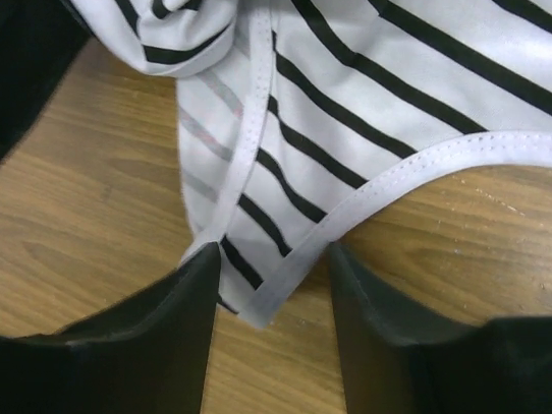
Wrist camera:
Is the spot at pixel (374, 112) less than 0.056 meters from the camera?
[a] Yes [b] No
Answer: b
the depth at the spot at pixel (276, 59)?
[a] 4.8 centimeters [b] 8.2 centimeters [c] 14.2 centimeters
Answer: c
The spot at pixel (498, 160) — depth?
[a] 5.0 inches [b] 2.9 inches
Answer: a
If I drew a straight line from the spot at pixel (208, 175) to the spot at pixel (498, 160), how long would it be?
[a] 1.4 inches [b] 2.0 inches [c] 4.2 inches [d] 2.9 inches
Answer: c
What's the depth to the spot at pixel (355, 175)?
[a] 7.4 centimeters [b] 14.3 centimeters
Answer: b
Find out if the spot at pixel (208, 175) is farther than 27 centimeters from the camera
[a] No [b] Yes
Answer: a
